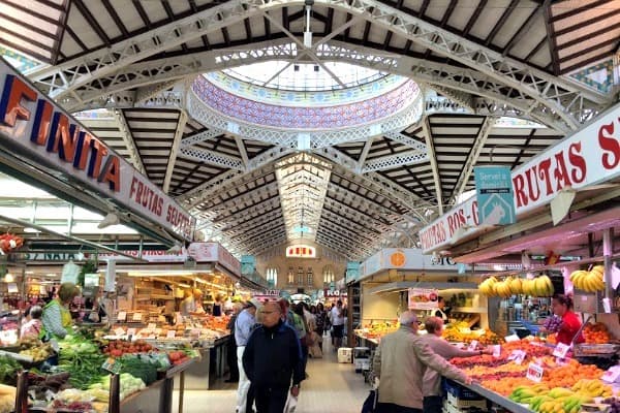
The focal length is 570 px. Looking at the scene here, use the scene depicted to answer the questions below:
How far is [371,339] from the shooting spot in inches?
407

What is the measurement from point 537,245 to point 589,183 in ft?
10.1

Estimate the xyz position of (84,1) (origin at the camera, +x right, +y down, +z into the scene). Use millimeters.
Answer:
(-3407, -3095, 8547)

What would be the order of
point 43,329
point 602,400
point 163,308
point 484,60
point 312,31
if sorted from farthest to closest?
point 163,308 → point 312,31 → point 484,60 → point 43,329 → point 602,400

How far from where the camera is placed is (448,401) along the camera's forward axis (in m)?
5.62

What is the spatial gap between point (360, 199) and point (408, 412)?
73.5 feet

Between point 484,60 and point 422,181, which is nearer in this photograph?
point 484,60

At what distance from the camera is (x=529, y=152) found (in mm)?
16484

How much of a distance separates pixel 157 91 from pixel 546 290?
31.2 ft

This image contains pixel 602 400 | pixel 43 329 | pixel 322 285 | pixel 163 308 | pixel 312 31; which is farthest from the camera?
pixel 322 285

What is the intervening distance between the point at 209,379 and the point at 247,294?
25653 mm

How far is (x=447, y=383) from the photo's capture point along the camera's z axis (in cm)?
566

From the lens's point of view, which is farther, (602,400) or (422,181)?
(422,181)

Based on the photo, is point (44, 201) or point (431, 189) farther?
point (431, 189)

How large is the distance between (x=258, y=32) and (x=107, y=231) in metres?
6.91

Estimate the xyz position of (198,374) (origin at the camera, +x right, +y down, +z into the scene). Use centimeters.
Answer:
(-194, 293, 989)

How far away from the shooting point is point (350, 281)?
17.3 metres

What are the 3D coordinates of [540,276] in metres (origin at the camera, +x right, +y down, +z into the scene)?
(2.72, 0.82, 6.66)

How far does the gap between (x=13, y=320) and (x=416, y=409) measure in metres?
5.68

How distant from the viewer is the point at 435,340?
17.9 ft

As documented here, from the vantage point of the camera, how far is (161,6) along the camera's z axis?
9531 millimetres

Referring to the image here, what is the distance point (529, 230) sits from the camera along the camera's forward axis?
18.7 feet

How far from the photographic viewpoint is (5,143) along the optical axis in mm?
2680
